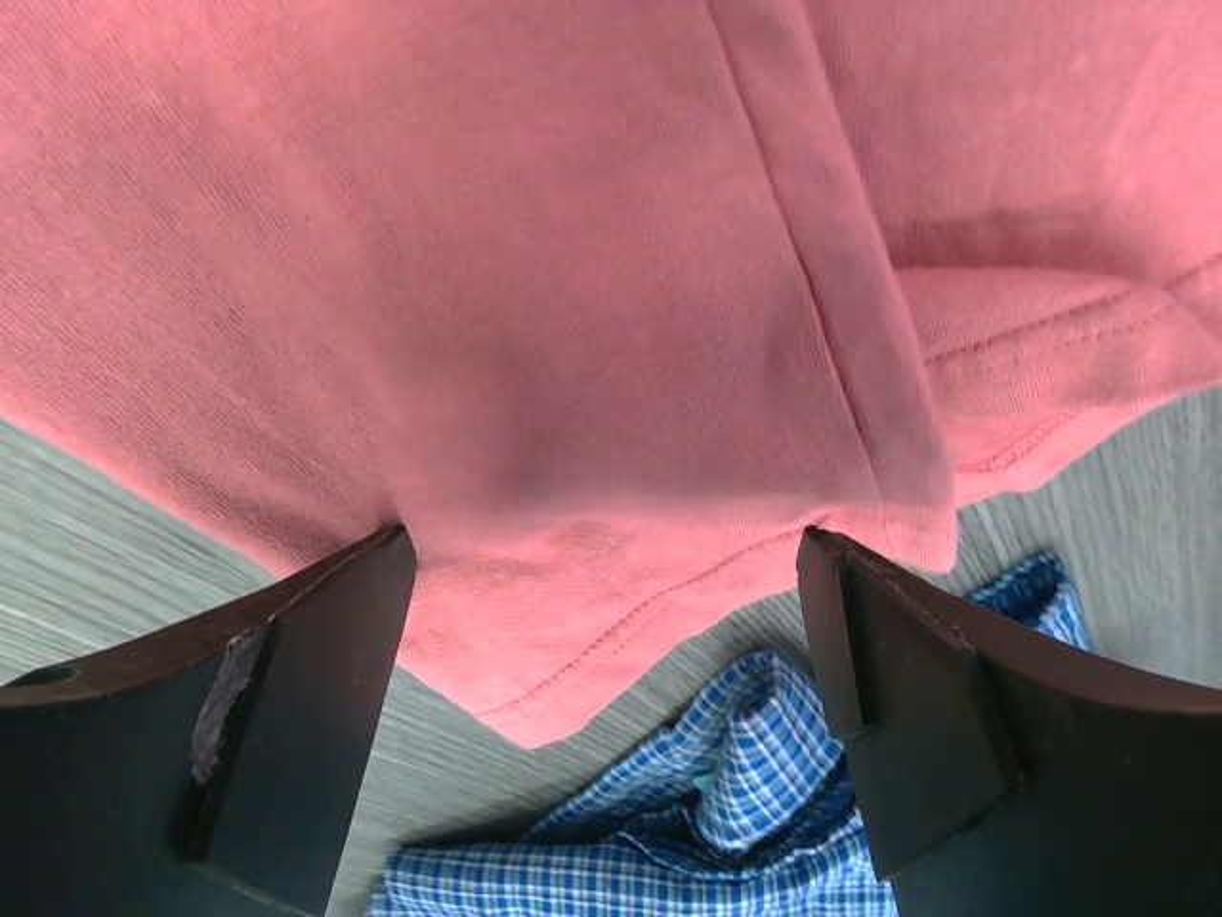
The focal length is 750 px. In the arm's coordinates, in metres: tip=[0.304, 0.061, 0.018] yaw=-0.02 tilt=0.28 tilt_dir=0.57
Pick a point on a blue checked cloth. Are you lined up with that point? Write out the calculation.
Blue checked cloth: at (728, 816)
Where the gripper would land: (599, 547)
Gap right in the image ≈ 0.031 m
Gap up in the image ≈ -0.091 m
Image right, in the arm's axes = (cos(yaw), sin(yaw)) = (cos(-0.02), sin(-0.02)) = (1.000, -0.020)
Image up, in the arm's axes = (-sin(yaw), cos(yaw)) = (0.020, 1.000)
Move = gap right × image right + gap up × image up = 0.031 × (1.000, -0.020) + (-0.091) × (0.020, 1.000) = (0.029, -0.092) m
New position = tip + move = (0.304, 0.061) + (0.029, -0.092) = (0.333, -0.031) m
Length of the move = √(0.029² + (-0.092)²) = 0.096 m
Lined up (within 0.02 m)? 0.096 ≥ 0.02, so no
